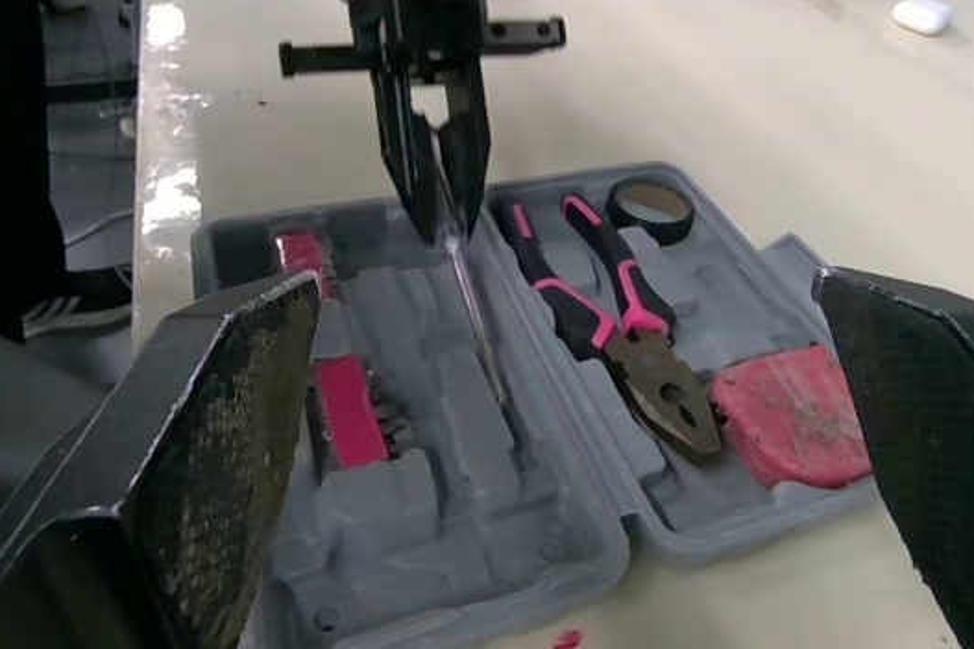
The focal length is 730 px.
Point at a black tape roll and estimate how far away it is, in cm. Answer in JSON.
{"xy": [649, 204], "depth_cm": 36.1}
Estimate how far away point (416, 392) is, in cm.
27.1
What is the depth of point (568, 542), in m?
0.230
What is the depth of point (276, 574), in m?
0.216
